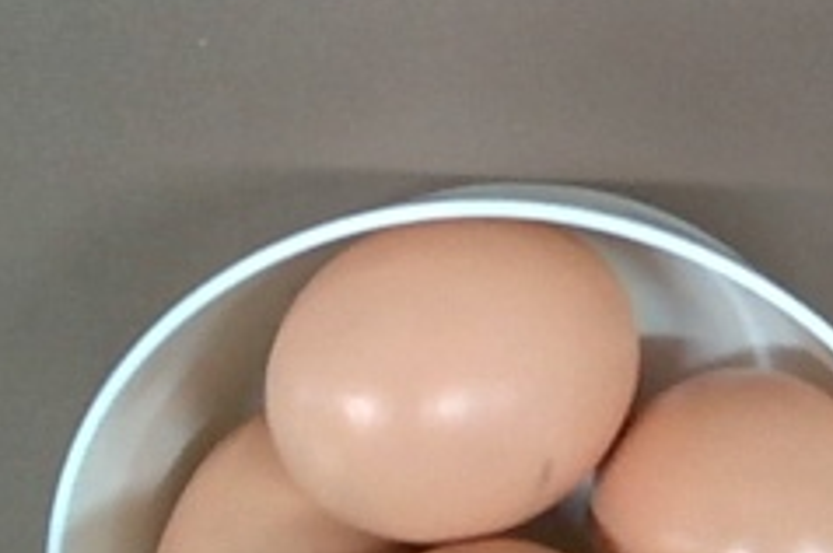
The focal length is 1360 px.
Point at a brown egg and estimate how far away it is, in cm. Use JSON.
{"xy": [453, 362], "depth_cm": 15.9}
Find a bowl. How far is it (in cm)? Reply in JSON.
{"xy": [180, 393], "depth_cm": 17.9}
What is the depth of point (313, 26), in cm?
19.6
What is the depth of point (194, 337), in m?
0.173
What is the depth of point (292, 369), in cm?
16.2
